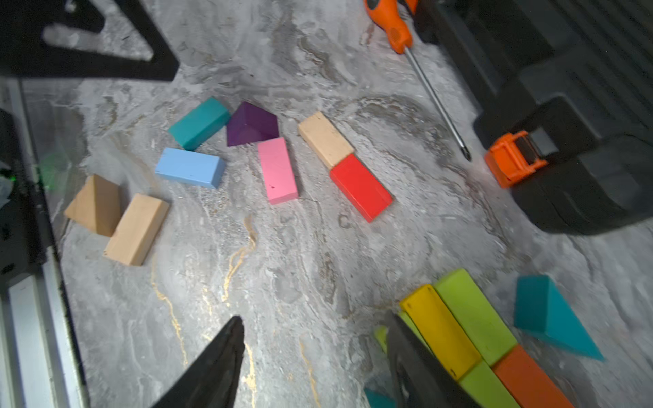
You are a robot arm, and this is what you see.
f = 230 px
Comparing how far the point at [57, 293] and the orange-handled screwdriver at [392, 28] are from the camera, the nearer is the point at [57, 293].
Of the point at [390, 18] and the point at [438, 283], the camera is farther from the point at [390, 18].
Relative to the camera, the point at [546, 200] sits at a depth of nineteen centimetres.
The distance from the point at [239, 178] to the point at [89, 242] is fifteen centimetres.
The distance between the lens and the point at [390, 269] is twenty-one centimetres.
Between the orange-handled screwdriver at [392, 28] and the point at [57, 293], the distance is forty-three centimetres.
From where the picture was taken, the point at [239, 178] is about twenty-four centimetres away.
The z-distance from the camera to the point at [89, 242] is twenty-two centimetres.
